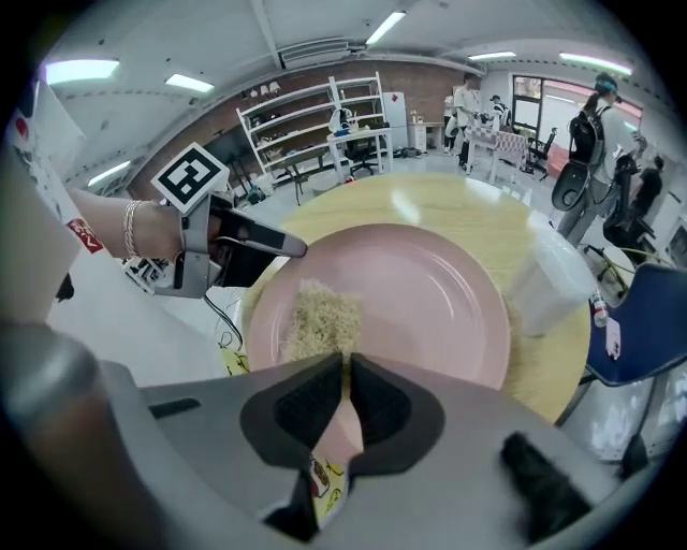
Query: farther from camera: the spot at pixel (368, 142) than the spot at pixel (438, 183)?
A: No
B: Yes
Result: B: Yes
Query: depth from camera for the spot at pixel (448, 258)
A: 0.17 m
B: 0.66 m
C: 0.34 m
D: 1.28 m
Result: A: 0.17 m
Query: Which of the spot at pixel (406, 133) and the spot at pixel (221, 333) is at the front, depth-wise?
A: the spot at pixel (221, 333)
B: the spot at pixel (406, 133)
Result: A: the spot at pixel (221, 333)
Query: What depth does the camera see the spot at pixel (367, 142) at?
A: 2.33 m
B: 3.46 m
C: 5.14 m
Result: A: 2.33 m
Query: If I drew a straight line from the spot at pixel (438, 183) to the spot at pixel (406, 133), how long would it be?
A: 2.12 m
B: 4.62 m
Result: B: 4.62 m
